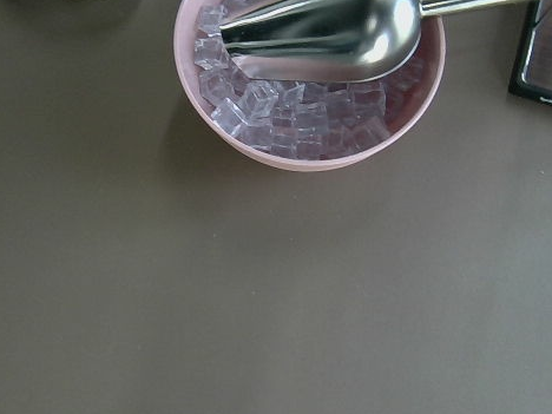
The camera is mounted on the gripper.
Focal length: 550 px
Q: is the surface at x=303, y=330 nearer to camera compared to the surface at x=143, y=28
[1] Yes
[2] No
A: [1]
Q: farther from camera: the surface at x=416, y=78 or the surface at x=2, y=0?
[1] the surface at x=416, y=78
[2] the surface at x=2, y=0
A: [2]
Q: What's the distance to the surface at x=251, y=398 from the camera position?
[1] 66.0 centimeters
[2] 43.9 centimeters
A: [2]
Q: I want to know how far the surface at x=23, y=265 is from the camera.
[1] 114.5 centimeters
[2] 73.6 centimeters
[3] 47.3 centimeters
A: [3]
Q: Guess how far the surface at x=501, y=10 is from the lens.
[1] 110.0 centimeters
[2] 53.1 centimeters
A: [2]
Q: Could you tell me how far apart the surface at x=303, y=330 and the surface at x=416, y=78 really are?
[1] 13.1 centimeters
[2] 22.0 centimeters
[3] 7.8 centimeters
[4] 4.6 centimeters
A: [2]
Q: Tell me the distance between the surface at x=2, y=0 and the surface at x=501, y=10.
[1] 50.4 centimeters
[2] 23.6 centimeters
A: [1]
